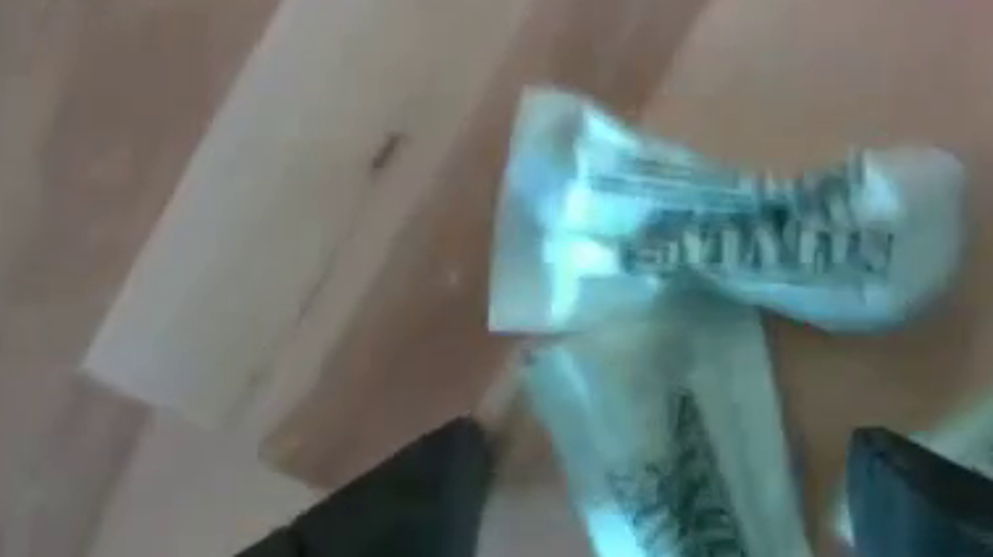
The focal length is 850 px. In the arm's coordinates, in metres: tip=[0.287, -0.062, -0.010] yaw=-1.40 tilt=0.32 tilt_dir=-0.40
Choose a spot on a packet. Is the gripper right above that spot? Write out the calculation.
Packet: pixel (655, 398)
Going straight down, the gripper lands at: (679, 471)
Gap right in the picture ≈ -0.004 m
Gap up in the picture ≈ 0.010 m
Picture right, in the arm's axes = (cos(yaw), sin(yaw)) = (cos(-1.40), sin(-1.40)) = (0.170, -0.985)
Picture up, in the arm's axes = (-sin(yaw), cos(yaw)) = (0.985, 0.170)
Move = gap right × picture right + gap up × picture up = -0.004 × (0.170, -0.985) + 0.010 × (0.985, 0.170) = (0.009, 0.006) m
New position = tip + move = (0.287, -0.062) + (0.009, 0.006) = (0.296, -0.056) m
Distance to move = √(0.009² + 0.006²) = 0.011 m
Lined up (within 0.02 m)? 0.011 < 0.02, so yes
